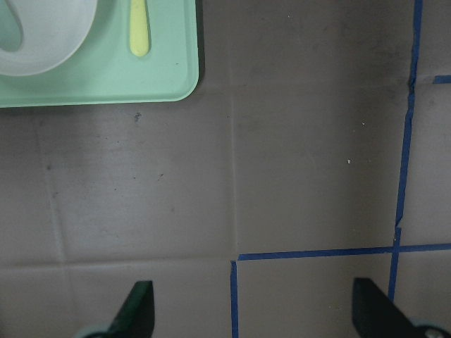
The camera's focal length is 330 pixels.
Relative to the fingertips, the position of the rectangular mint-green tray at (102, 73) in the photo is higher.
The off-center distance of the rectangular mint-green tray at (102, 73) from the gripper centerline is 16.7 cm left.
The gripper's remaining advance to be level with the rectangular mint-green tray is 25.5 cm.
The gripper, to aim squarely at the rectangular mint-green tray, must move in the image up.
